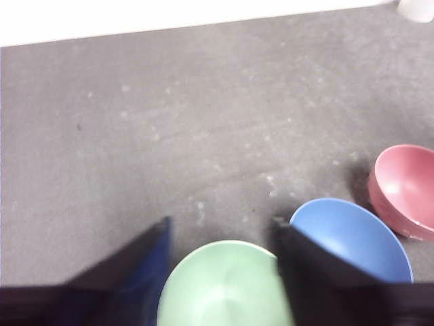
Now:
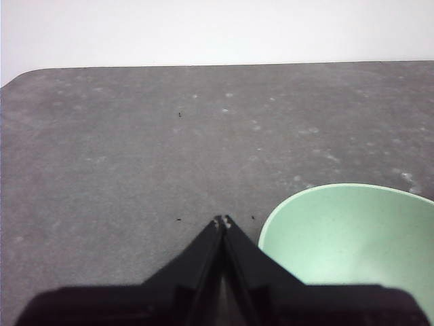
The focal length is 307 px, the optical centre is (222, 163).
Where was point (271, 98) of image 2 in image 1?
[167, 90]
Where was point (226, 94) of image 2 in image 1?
[123, 88]
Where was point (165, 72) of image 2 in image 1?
[50, 53]
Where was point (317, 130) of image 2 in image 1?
[207, 133]
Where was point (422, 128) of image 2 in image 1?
[289, 119]
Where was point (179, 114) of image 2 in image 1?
[78, 126]
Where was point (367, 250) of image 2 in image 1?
[231, 272]
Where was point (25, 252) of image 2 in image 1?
out of view
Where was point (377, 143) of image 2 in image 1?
[253, 144]
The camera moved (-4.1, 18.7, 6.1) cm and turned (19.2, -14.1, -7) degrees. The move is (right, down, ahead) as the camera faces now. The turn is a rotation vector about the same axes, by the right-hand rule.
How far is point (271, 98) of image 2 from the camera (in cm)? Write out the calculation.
In image 1: (167, 90)
Lens distortion: small
Corrected for the turn = (167, 90) rotated by (-19.2, 14.1, 7) degrees = (247, 193)
Parallax in y = 193 - 98 = 95 px
Pixels from centre = 193 - 163 = 30 px
Depth = (focal length * move down - pixels from centre * move ahead) / parallax = (307 * 18.7 - 30 * 6.1) / 95 = (5740.9 - 183) / 95 = 5557.9 / 95 = 58.5 cm
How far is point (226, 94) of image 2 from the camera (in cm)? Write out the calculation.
In image 1: (123, 88)
Lens distortion: small
Corrected for the turn = (123, 88) rotated by (-19.2, 14.1, 7) degrees = (207, 187)
Parallax in y = 187 - 94 = 93 px
Pixels from centre = 187 - 163 = 24 px
Depth = (focal length * move down - pixels from centre * move ahead) / parallax = (307 * 18.7 - 24 * 6.1) / 93 = (5740.9 - 146.4) / 93 = 5594.5 / 93 = 60.2 cm
